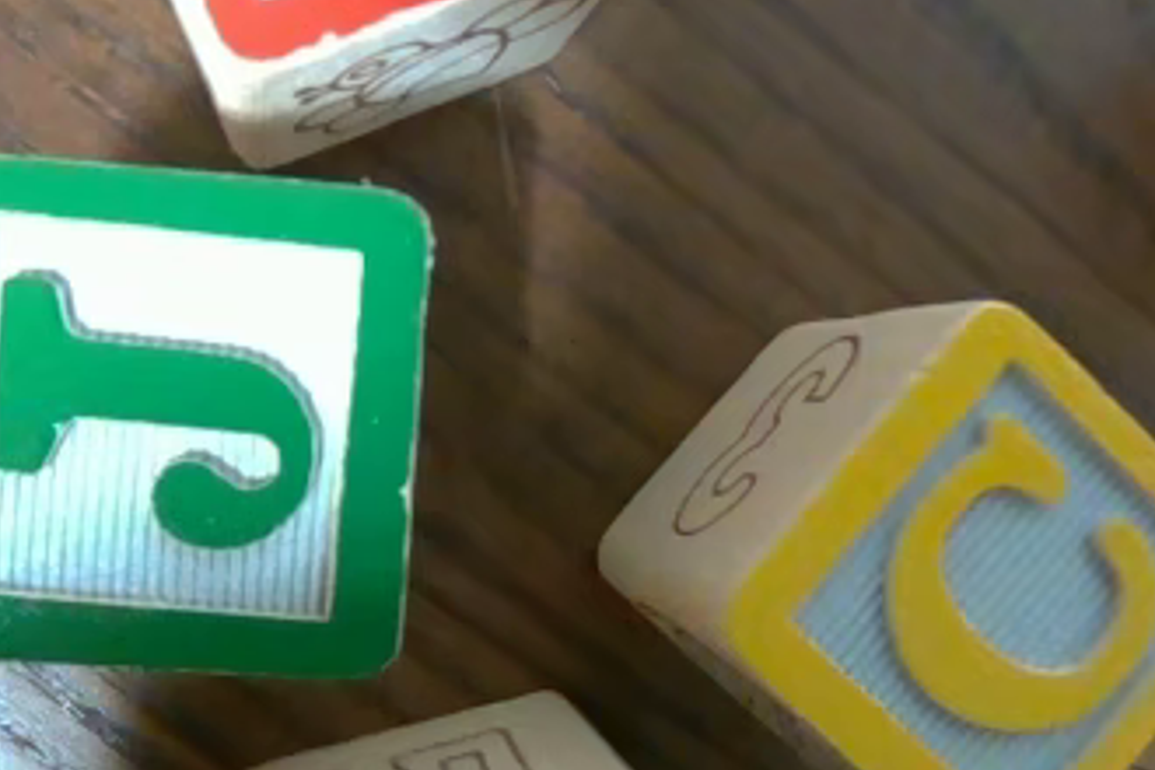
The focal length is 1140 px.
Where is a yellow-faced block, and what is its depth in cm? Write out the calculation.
Position in the image: (922, 544)
Edge pixels: (801, 726), (1094, 383)
Size in pixels = sqrt((1094 - 801)**2 + (726 - 383)**2) = 451 px
Actual size ~ 3.0 cm
Depth = focal length * actual size / size in pixels = 1140 * 3.0 / 451 = 7.6 cm
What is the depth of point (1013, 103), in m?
0.103
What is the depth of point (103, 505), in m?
0.067
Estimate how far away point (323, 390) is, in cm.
6.8
